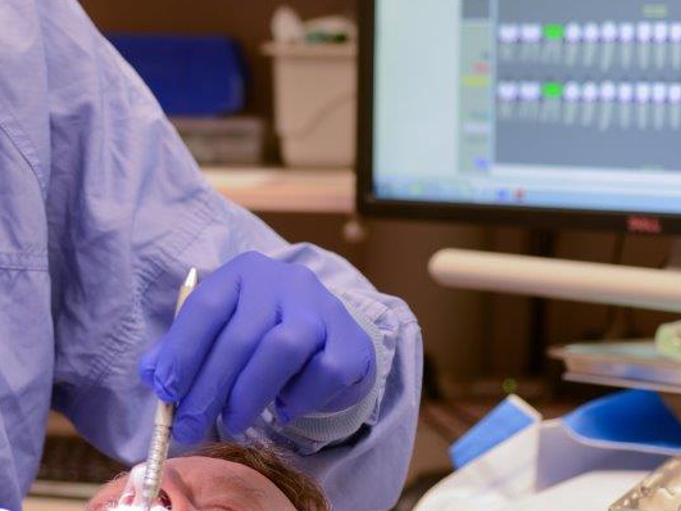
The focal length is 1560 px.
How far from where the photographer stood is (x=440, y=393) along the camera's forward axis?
2.08 meters

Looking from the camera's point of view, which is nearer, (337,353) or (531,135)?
(337,353)

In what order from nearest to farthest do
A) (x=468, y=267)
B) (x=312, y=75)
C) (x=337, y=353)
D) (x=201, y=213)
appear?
1. (x=337, y=353)
2. (x=201, y=213)
3. (x=468, y=267)
4. (x=312, y=75)

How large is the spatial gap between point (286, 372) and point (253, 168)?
1060mm

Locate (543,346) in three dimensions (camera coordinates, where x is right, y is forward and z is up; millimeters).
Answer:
(280, 2203, -125)

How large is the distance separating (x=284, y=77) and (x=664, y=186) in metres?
0.65

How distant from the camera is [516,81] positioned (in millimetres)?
1585

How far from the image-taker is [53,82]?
1.24 m

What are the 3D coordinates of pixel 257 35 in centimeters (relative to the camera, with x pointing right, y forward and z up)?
(-12, 221, 31)

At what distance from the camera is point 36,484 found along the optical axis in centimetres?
161

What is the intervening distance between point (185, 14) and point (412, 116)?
69cm

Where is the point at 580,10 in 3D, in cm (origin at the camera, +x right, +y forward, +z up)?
(24, 155, 24)

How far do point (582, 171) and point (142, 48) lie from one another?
2.59 feet

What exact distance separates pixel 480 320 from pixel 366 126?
0.61 m

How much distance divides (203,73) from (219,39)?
5cm

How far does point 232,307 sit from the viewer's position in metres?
1.04

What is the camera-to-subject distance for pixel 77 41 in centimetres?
126

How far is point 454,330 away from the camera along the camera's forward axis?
216cm

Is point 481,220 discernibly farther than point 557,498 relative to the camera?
Yes

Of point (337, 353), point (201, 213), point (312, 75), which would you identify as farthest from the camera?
point (312, 75)

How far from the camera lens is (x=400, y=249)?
2.17 m

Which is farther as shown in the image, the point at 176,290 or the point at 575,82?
the point at 575,82

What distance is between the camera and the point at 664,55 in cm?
151
